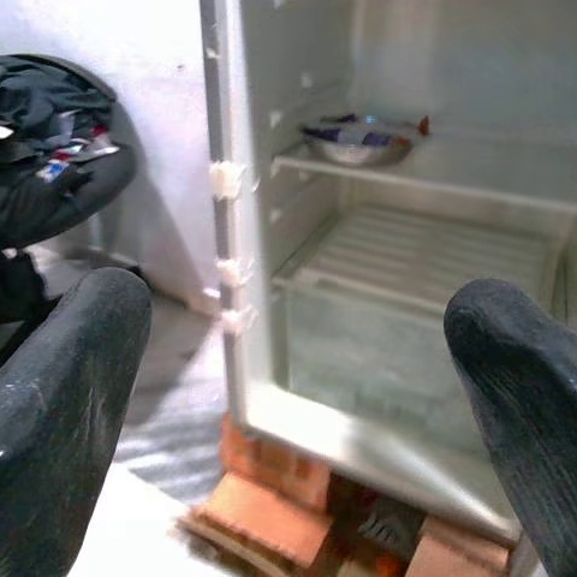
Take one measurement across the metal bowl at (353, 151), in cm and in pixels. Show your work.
Physical size ≈ 11.5 cm
Endpoints: (311, 151), (407, 152)
Apparent size = √((407 − 311)² + (152 − 151)²) = 96 px
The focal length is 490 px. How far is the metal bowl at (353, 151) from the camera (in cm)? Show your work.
Depth = focal length × physical size / apparent size = 490 × 11.5 / 96 = 58.7 cm
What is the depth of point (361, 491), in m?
0.850
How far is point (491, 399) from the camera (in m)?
0.085
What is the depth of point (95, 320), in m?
0.078
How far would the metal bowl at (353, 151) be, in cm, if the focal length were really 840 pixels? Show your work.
Depth = focal length × physical size / apparent size = 840 × 11.5 / 96 = 100.6 cm
